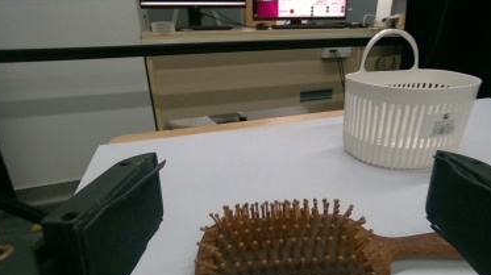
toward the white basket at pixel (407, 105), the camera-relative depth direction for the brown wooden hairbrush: farther
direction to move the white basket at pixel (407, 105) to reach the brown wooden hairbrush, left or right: left
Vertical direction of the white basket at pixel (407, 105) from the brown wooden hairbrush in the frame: up
